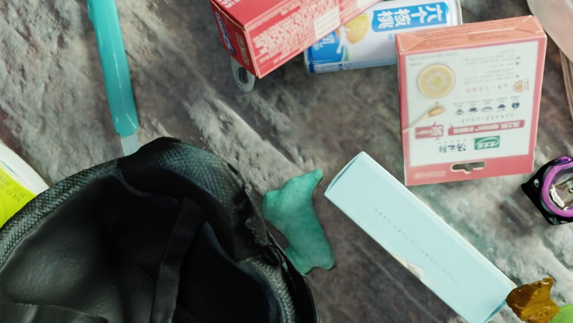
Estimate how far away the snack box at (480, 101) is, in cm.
55.5
